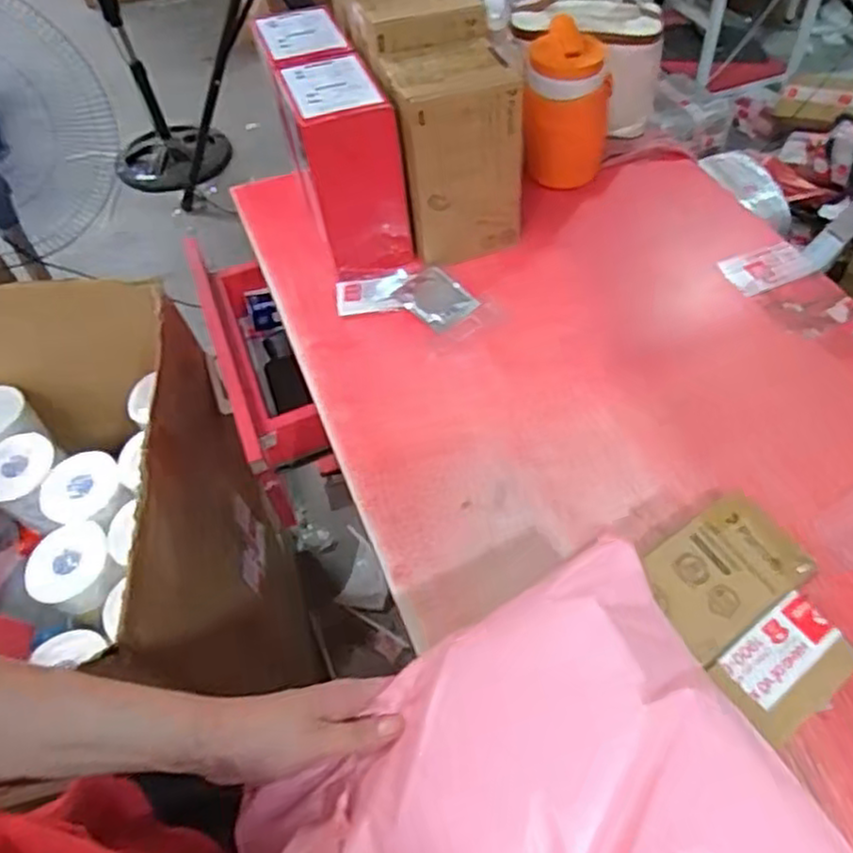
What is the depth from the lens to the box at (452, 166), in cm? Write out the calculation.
Edges: (438, 49), (490, 253)
Real size across the line of sight: about 27.6 cm
Apparent size = sqrt((490 - 438)^2 + (253 - 49)^2) = 211 px
Focal length: about 690 px
Distance from the camera = focal length * real size / apparent size = 690 * 27.6 / 211 = 90.3 cm
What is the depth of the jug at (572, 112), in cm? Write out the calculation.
Edges: (564, 13), (555, 190)
Real size across the line of sight: about 26.6 cm
Apparent size = sqrt((564 - 555)^2 + (190 - 13)^2) = 177 px
Distance from the camera = focal length * real size / apparent size = 690 * 26.6 / 177 = 103.7 cm
